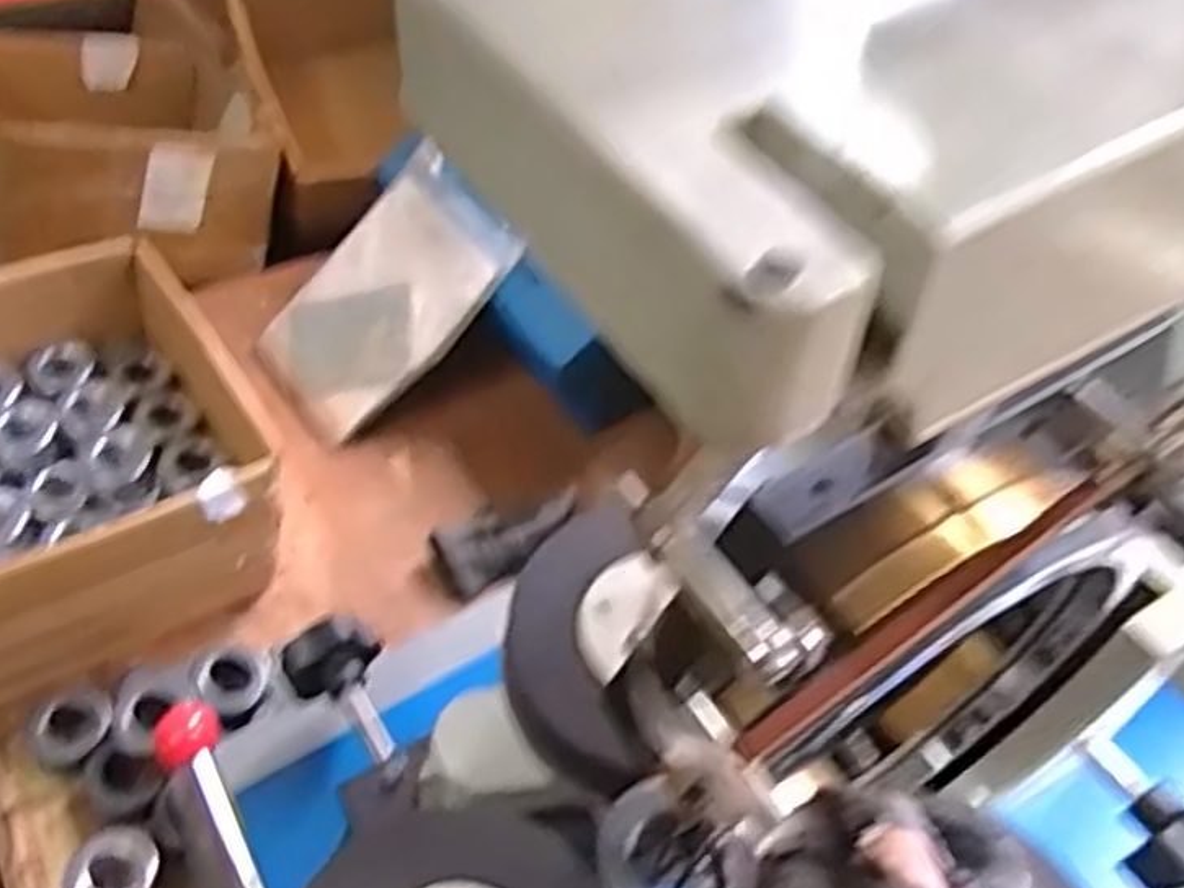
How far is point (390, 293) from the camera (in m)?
1.120
